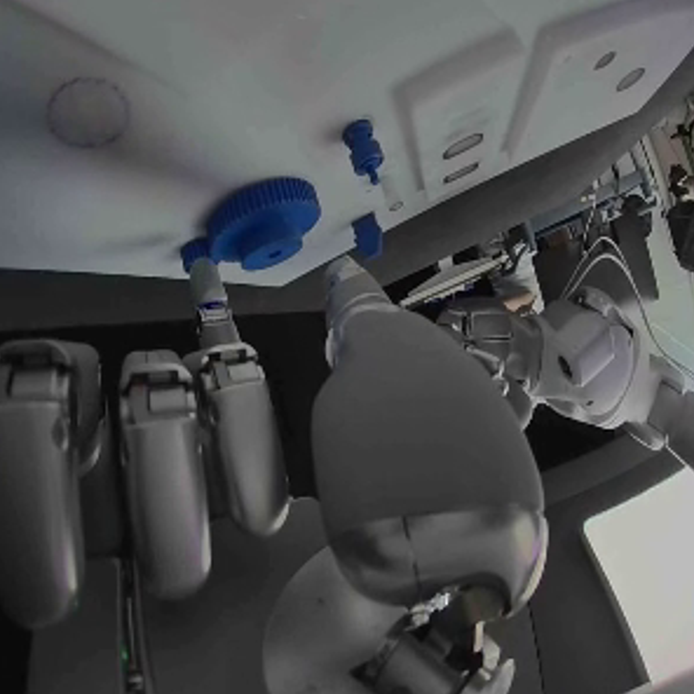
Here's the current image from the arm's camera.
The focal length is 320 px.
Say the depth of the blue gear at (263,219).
about 13.4 centimetres
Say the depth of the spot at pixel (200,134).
about 8.5 centimetres
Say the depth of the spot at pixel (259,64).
about 6.9 centimetres
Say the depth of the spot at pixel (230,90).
about 7.4 centimetres
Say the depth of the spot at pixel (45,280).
about 12.0 centimetres
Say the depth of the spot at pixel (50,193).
about 6.7 centimetres
